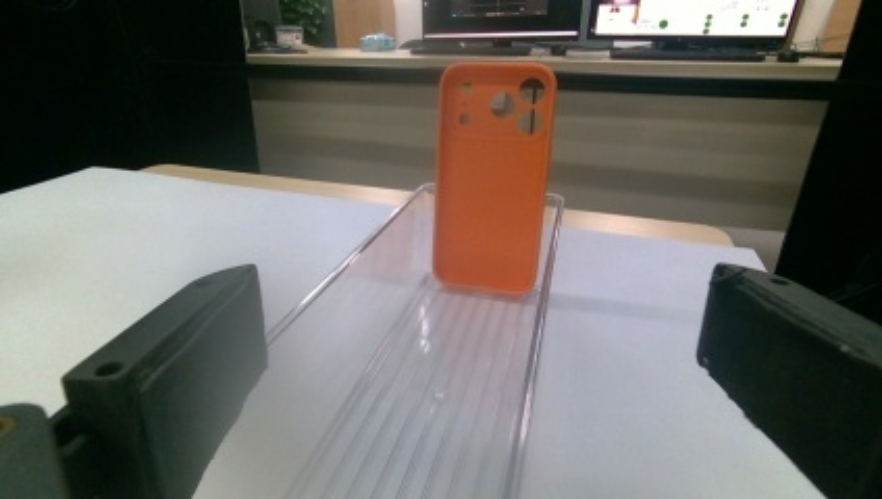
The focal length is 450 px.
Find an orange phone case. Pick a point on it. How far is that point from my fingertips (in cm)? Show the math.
Where the fingertips would meet: at (476, 275), depth ≈ 11.2 cm
Orange phone case: at (498, 94), depth ≈ 29.2 cm
Ahead = object depth − fingertip depth = 29.2 − 11.2 = 18.0 cm
Right of the fingertips ≈ 2.9 cm
Down from the fingertips ≈ -10.6 cm
Distance = √(ahead² + right² + down²) = √(18.0² + 2.9² + (-10.6)²) = 21.1 cm
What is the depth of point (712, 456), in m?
0.204
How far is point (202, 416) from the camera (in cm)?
6.8
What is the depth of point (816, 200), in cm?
104.8
